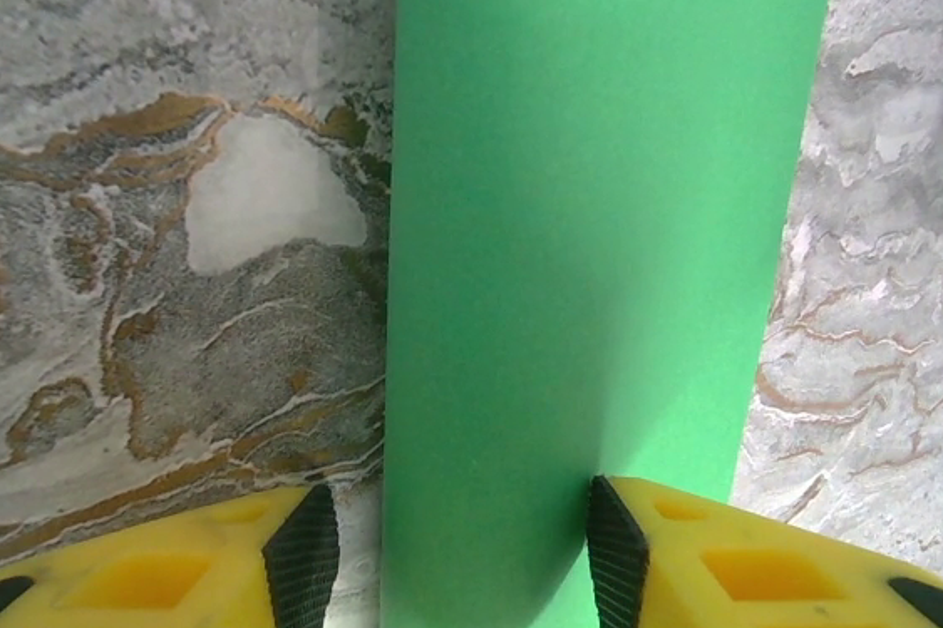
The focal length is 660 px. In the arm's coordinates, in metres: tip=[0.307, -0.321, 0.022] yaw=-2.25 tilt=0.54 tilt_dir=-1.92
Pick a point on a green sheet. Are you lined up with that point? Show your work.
Green sheet: pixel (612, 20)
Going straight down, the gripper lands at: (455, 511)
Error right in the picture ~ 0.021 m
Error up in the picture ~ 0.067 m
Picture right, in the arm's axes = (cos(yaw), sin(yaw)) = (cos(-2.25), sin(-2.25)) = (-0.628, -0.778)
Picture up, in the arm's axes = (-sin(yaw), cos(yaw)) = (0.778, -0.628)
Move = error right * picture right + error up * picture up = 0.021 * (-0.628, -0.778) + 0.067 * (0.778, -0.628) = (0.039, -0.058) m
Target = tip + move = (0.307, -0.321) + (0.039, -0.058) = (0.346, -0.379) m
Length of the move = sqrt(0.039**2 + (-0.058)**2) = 0.070 m
Lined up (within 0.02 m)? 0.070 >= 0.02, so no
